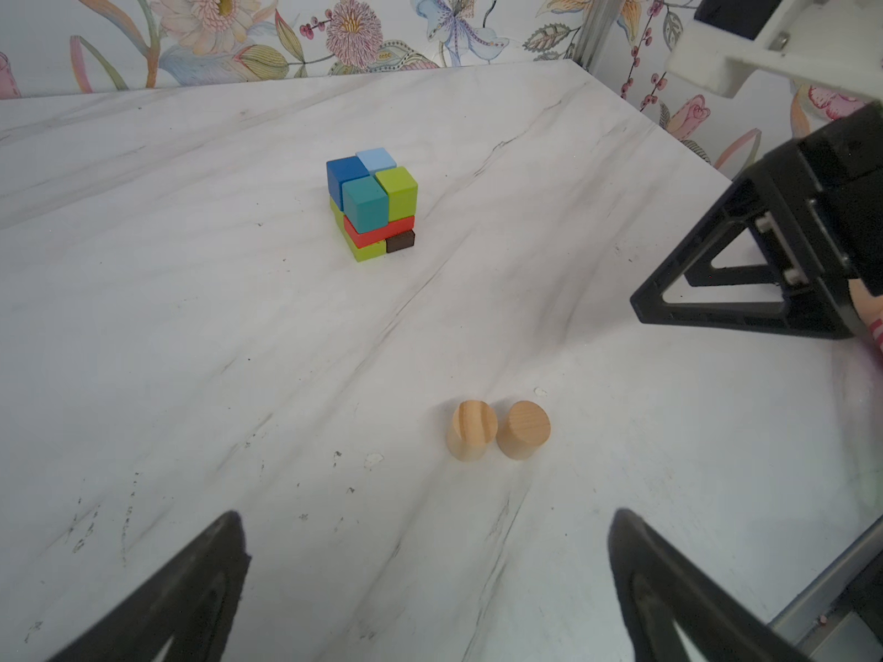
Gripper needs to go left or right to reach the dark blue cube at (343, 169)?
Easy: left.

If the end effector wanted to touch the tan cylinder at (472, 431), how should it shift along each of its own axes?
In the gripper's own frame, the offset from the fingertips to the tan cylinder at (472, 431) is 3.1 centimeters to the right, 8.0 centimeters down and 12.4 centimeters forward.

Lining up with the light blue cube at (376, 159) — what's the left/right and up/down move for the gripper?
Move the gripper 4.3 centimeters to the left and 5.8 centimeters up.

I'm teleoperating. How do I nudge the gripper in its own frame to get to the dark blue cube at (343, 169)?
The TCP reaches the dark blue cube at (343, 169) after a tool-frame translation of 7.1 centimeters to the left, 5.2 centimeters up and 29.2 centimeters forward.

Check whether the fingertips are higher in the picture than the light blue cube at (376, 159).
No.

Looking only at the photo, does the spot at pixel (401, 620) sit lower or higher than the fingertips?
In the photo, the spot at pixel (401, 620) appears lower than the fingertips.

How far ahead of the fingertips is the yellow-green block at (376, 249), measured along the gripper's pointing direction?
28.3 centimeters or so.

